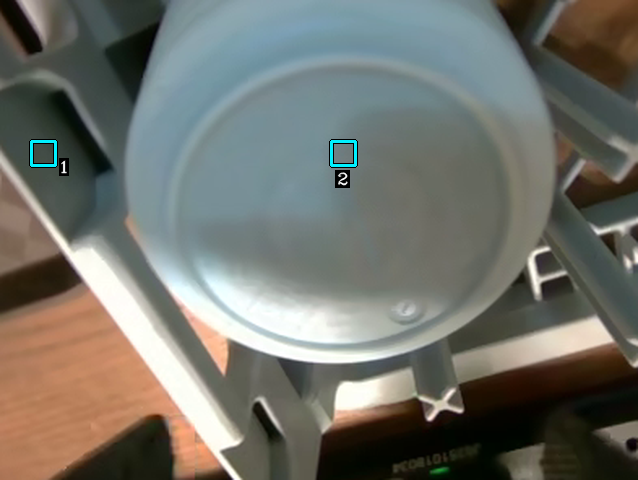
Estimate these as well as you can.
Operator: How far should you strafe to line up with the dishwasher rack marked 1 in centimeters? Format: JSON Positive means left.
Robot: {"left_cm": 5.9}
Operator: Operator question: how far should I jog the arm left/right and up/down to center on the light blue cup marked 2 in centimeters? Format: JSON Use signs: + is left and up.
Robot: {"left_cm": 0.0, "up_cm": 5.6}
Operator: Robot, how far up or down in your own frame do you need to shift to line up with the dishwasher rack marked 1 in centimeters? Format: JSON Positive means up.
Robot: {"up_cm": 4.8}
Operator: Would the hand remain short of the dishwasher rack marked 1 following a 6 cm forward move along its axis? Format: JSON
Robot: {"estimate": false}
